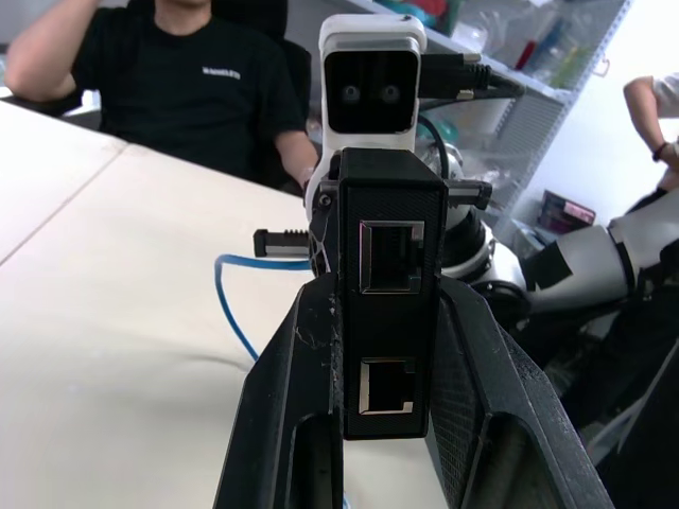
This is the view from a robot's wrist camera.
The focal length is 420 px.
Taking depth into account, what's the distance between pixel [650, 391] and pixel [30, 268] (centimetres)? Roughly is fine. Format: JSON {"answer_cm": 48}
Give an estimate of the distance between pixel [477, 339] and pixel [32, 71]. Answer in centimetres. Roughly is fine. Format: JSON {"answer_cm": 87}
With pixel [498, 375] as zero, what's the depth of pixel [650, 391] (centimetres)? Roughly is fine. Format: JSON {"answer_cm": 23}
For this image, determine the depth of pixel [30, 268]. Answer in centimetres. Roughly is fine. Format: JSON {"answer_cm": 33}
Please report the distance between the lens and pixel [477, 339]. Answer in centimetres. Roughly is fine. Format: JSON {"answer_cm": 7}
